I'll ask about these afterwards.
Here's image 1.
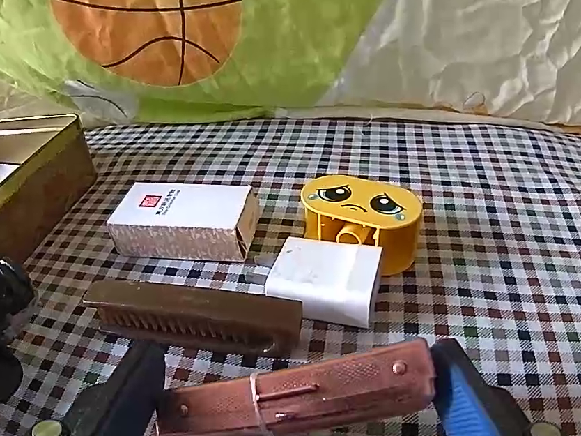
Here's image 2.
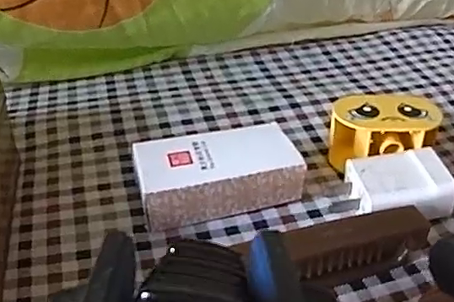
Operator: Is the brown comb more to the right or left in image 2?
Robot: right
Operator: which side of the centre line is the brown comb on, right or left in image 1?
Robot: left
